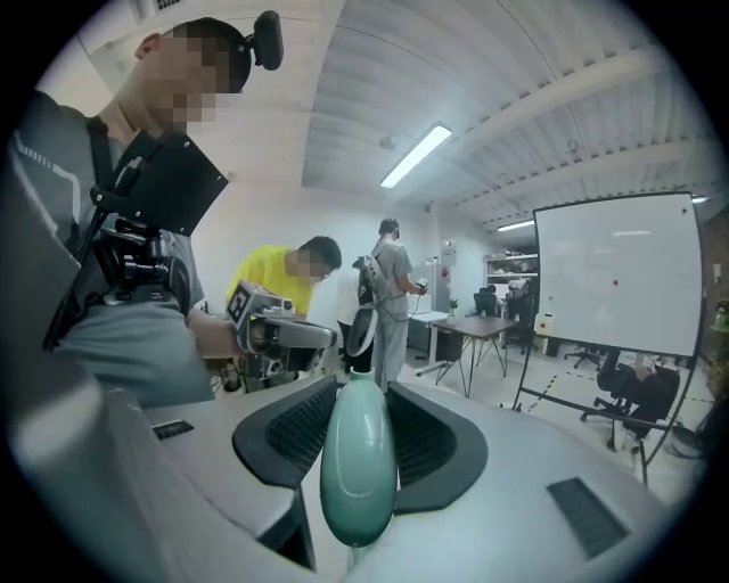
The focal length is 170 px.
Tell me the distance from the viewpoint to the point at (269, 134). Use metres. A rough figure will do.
Approximately 1.91 m.
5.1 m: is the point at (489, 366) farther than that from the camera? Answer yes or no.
no
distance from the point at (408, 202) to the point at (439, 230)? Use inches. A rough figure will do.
Somewhere around 43 in.
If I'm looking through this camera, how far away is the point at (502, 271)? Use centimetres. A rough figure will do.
Its depth is about 468 cm.
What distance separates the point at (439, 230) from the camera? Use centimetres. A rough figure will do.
About 416 cm.
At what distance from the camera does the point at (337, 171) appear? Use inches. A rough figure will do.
Roughly 119 in.
